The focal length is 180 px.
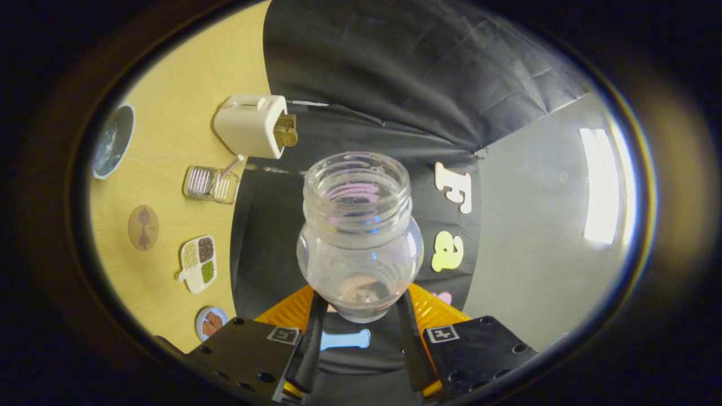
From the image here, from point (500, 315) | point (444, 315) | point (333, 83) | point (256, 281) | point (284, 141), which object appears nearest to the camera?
point (444, 315)

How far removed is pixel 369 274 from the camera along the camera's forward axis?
0.08 meters

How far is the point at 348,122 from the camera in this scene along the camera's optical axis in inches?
36.17

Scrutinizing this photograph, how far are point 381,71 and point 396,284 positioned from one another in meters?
0.91

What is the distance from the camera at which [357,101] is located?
82.9 centimetres

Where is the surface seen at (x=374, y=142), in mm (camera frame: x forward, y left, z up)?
(949, -53, 420)

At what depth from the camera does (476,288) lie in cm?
102.2

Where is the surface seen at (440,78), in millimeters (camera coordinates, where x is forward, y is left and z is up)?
(579, -343, 687)

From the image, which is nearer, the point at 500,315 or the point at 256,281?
the point at 256,281

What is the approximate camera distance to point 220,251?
422 millimetres

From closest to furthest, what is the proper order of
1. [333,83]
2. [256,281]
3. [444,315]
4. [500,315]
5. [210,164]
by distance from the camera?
[444,315], [210,164], [256,281], [333,83], [500,315]

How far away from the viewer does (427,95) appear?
2.365 ft

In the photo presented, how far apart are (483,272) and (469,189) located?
666 millimetres

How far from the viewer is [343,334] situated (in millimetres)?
640

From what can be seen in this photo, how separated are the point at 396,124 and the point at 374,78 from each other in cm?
39.1

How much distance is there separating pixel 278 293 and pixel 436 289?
2.557 ft

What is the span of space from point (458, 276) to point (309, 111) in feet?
4.52

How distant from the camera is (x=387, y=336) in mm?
702

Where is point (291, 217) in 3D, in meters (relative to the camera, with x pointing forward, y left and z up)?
(0.726, 0.306, -0.038)

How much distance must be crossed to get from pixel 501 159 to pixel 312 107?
1.32 m

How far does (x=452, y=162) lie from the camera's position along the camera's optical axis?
1100mm

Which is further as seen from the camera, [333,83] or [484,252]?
[484,252]

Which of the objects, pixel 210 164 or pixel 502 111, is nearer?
pixel 210 164
